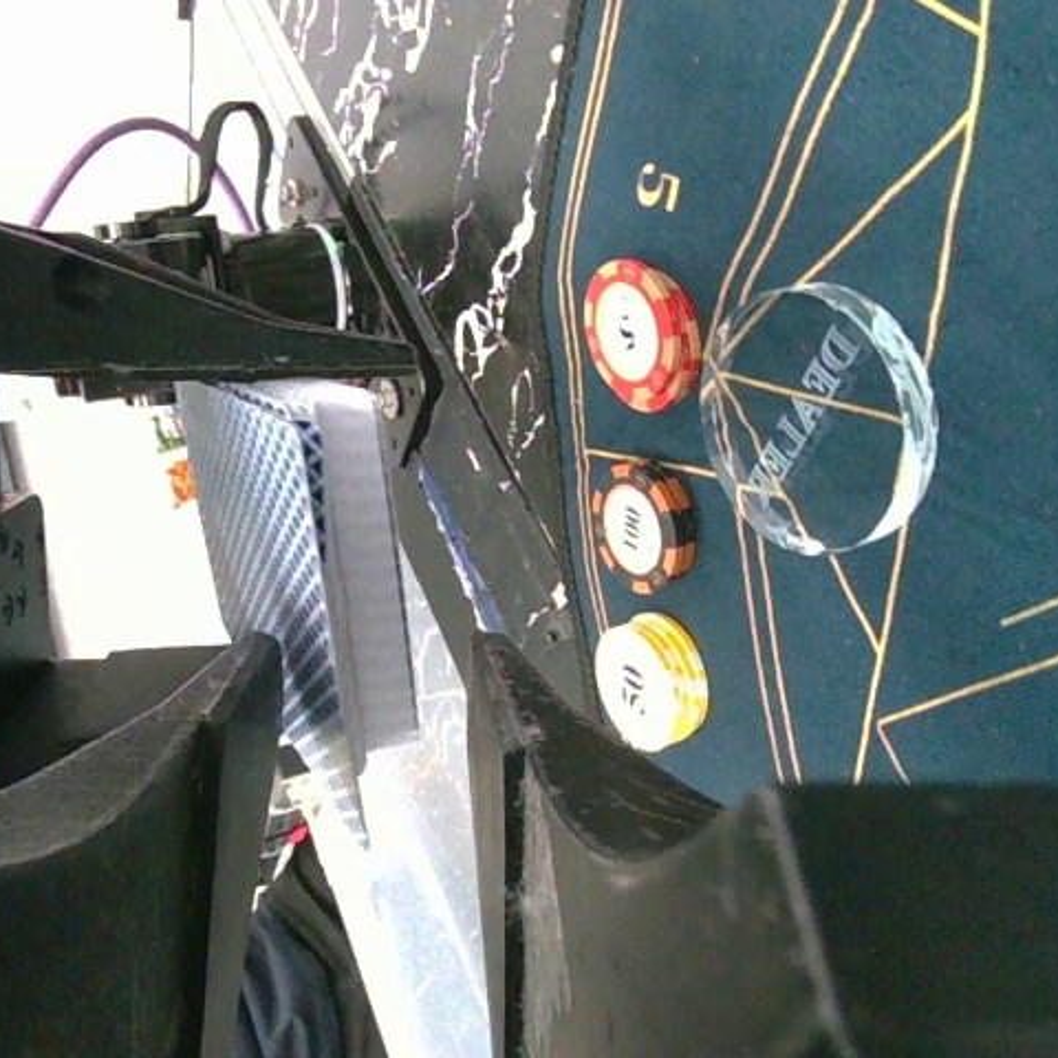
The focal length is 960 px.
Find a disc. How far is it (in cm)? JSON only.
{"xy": [640, 314], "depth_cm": 26.5}
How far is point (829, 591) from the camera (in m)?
0.236
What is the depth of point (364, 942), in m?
0.782
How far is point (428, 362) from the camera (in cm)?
43.7
